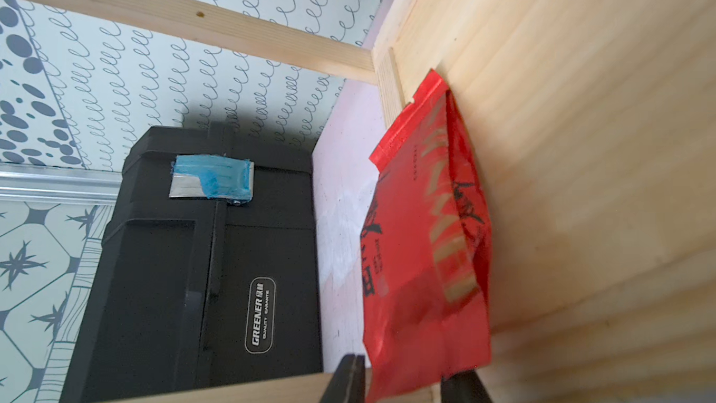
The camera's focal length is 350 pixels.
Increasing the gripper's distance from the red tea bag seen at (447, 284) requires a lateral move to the left.
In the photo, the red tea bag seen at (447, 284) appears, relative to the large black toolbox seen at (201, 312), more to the right.
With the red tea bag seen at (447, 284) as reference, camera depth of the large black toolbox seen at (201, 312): farther.
